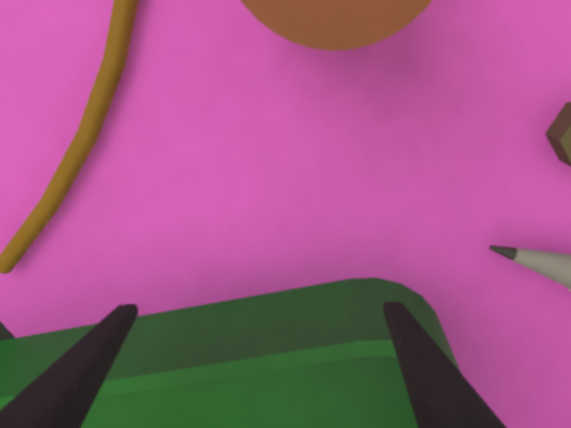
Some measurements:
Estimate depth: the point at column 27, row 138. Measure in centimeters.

about 15.9 cm

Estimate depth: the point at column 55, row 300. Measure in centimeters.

about 18.5 cm

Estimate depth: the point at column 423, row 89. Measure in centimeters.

about 14.4 cm

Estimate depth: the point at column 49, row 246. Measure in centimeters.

about 17.5 cm

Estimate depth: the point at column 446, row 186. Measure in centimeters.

about 15.6 cm

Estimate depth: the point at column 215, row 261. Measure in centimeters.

about 17.3 cm

